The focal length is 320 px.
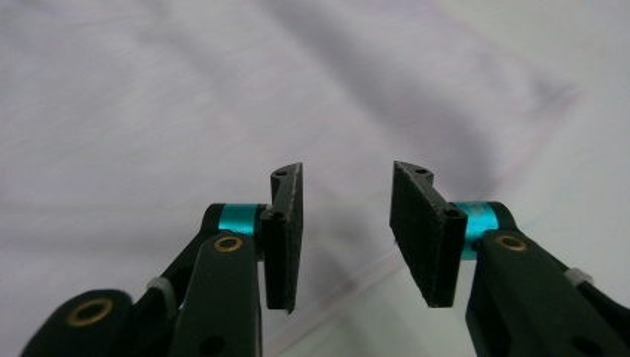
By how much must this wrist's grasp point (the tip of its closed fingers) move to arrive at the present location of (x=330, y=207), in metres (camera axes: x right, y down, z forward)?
(-0.001, 0.005, 0.037)

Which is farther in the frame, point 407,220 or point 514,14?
point 514,14

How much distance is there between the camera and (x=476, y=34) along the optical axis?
7.69 inches

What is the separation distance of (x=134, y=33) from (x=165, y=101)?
69 mm

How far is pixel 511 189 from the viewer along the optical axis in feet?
0.49

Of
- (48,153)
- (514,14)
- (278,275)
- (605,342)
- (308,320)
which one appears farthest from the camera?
(514,14)

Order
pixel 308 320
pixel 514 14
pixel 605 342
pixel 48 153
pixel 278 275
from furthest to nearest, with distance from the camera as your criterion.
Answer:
1. pixel 514 14
2. pixel 48 153
3. pixel 308 320
4. pixel 278 275
5. pixel 605 342

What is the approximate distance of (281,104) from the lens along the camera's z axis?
6.96 inches

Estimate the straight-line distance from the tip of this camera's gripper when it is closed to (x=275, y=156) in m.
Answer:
0.06

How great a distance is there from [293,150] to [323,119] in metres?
0.02

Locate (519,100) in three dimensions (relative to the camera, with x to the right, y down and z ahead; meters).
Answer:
(0.110, -0.042, 0.172)

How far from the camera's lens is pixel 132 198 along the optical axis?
15.7cm

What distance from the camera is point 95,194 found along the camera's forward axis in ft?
0.52

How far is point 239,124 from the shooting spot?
0.568 feet

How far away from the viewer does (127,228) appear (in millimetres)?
150

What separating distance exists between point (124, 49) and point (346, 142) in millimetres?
158

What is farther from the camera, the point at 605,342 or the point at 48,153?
the point at 48,153

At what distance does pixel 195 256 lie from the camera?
7.3cm

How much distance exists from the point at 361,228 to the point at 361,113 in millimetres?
63

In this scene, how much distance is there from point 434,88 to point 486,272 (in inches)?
5.30

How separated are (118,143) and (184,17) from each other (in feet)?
0.33

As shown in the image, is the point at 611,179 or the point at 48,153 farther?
the point at 48,153

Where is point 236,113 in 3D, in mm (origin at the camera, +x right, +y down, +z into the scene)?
(-42, -36, 176)

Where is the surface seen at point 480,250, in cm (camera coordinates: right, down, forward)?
(3.7, 1.6, 7.0)

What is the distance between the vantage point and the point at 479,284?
71 mm

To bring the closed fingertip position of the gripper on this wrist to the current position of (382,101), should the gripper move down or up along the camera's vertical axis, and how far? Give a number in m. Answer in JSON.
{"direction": "up", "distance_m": 0.050}

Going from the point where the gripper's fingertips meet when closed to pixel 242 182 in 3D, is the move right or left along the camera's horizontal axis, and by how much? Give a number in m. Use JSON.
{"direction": "left", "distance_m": 0.044}
